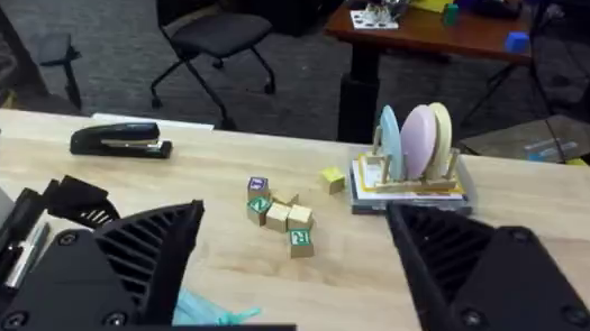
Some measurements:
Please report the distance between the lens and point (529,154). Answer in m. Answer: 1.891 m
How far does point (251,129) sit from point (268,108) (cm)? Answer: 23.4 cm
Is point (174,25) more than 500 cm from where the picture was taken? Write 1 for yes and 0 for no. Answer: 0
